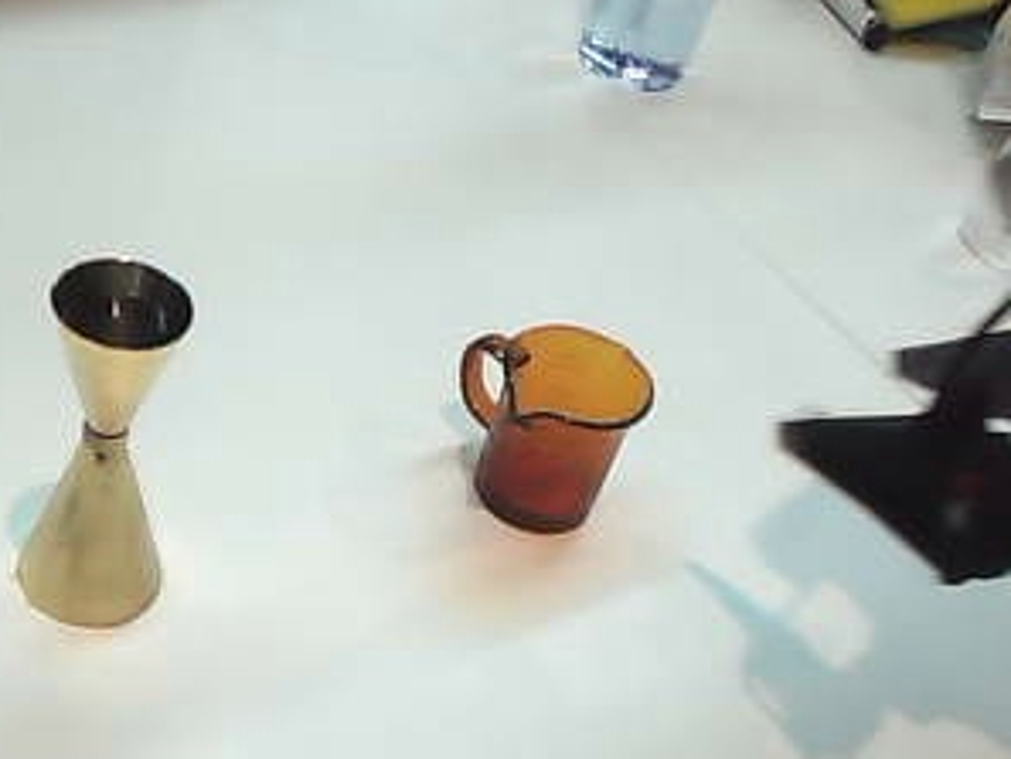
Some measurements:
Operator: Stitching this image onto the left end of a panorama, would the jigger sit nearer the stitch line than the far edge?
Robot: No.
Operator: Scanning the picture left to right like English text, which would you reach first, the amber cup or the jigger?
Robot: The jigger.
